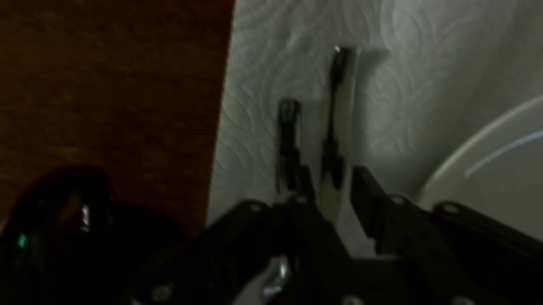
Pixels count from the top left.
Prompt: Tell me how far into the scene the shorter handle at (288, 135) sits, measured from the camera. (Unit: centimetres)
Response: 15.8 cm, roughly.

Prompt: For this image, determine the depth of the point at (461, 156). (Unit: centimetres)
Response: Roughly 15.5 cm from the viewpoint.

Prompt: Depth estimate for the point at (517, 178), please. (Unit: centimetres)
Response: 19.7 cm, roughly.

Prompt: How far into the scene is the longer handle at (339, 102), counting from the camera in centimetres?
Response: Its depth is about 15.6 cm.

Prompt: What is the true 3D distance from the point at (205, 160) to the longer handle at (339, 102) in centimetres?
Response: Around 7.5 cm.

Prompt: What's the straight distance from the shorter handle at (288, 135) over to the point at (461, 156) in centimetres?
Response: That's roughly 8.7 cm.

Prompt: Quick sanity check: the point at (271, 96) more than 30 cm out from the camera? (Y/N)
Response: N

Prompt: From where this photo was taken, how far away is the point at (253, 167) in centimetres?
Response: Its depth is about 16.7 cm.

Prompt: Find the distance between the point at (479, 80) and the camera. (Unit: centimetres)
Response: That's 16.9 cm.

